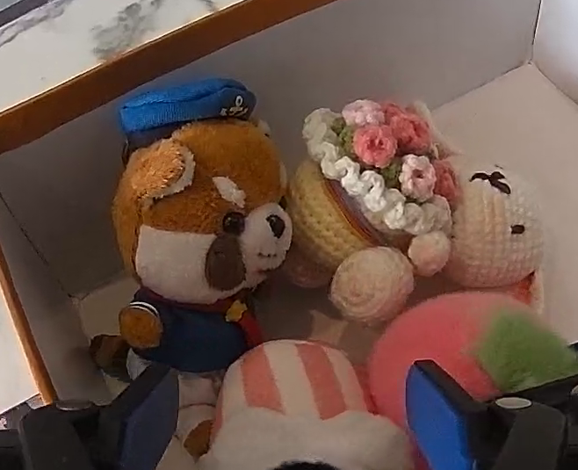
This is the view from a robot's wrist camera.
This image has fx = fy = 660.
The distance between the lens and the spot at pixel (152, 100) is 211 mm.
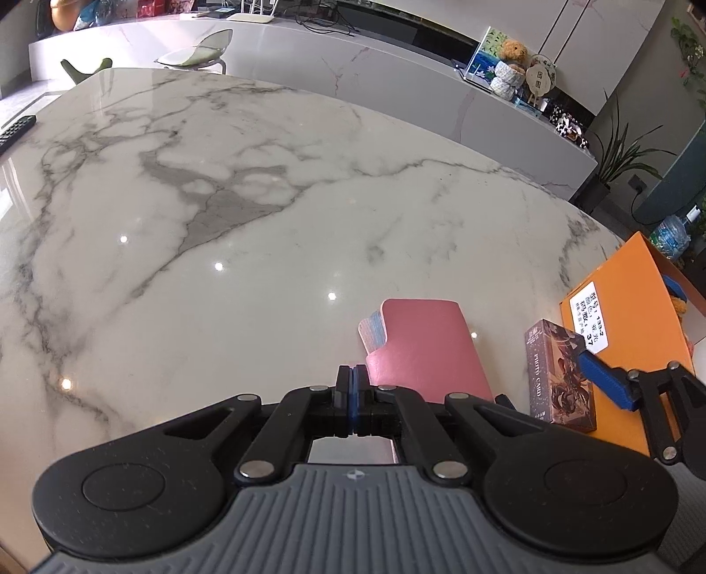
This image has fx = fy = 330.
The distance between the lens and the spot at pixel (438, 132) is 1332 mm.
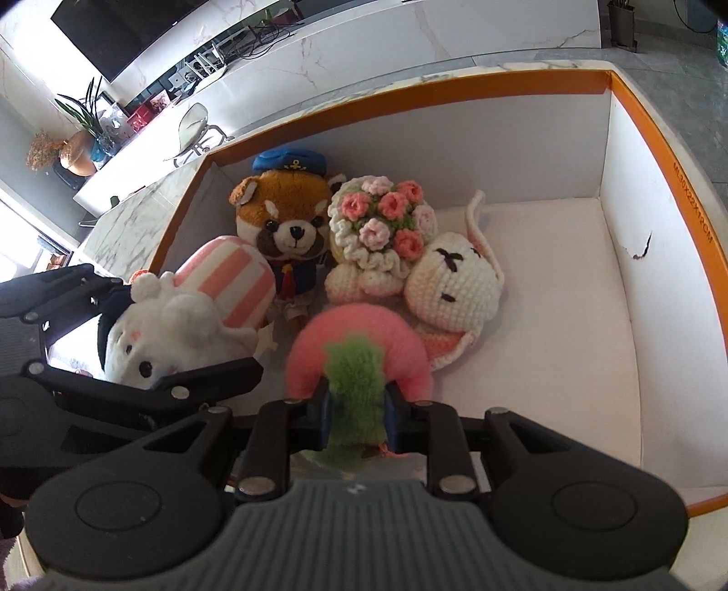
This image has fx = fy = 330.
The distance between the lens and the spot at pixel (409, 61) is 1147 mm.
